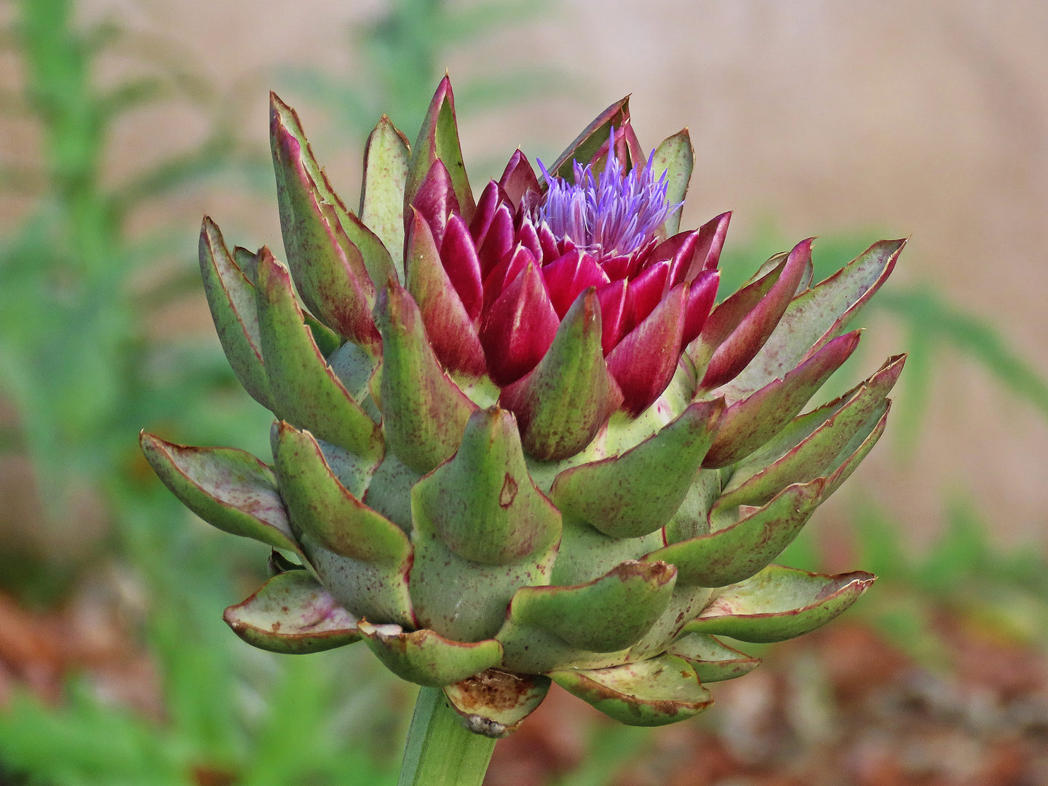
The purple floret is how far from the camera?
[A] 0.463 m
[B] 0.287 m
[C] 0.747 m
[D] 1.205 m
B
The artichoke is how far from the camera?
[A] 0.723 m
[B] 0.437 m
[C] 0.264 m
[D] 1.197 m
C
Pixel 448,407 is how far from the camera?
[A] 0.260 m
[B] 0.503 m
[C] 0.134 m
A
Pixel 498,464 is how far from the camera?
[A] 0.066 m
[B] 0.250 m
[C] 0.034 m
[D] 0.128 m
B
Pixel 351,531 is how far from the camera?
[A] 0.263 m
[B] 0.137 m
A
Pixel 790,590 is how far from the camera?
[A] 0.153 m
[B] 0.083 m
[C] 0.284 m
C
